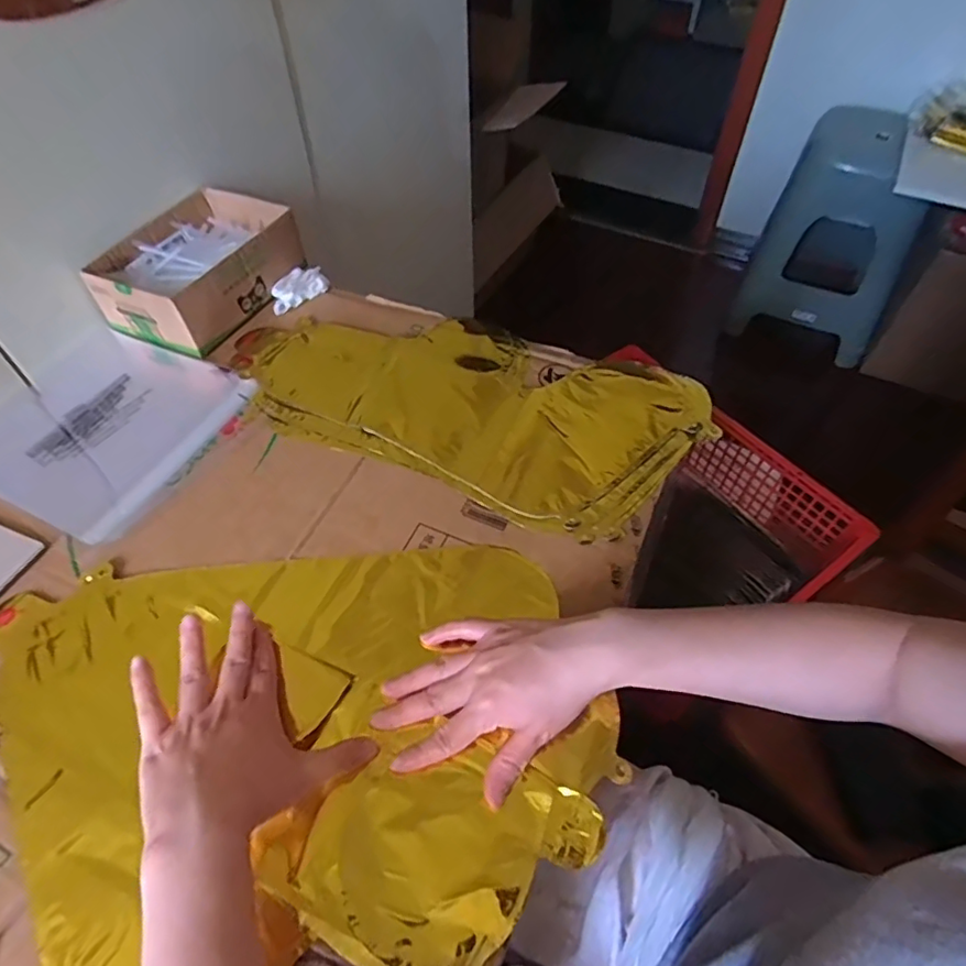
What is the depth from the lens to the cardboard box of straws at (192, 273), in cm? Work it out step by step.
Edge pixels: (114, 330), (289, 207)
Actual size parallel to the image plane ≈ 22.3 cm
Size in the image = sqrt((289 - 114)^2 + (330 - 207)^2) = 214 px
Focal length ≈ 620 px
Depth = focal length * actual size / size in the image = 620 * 22.3 / 214 = 64.6 cm
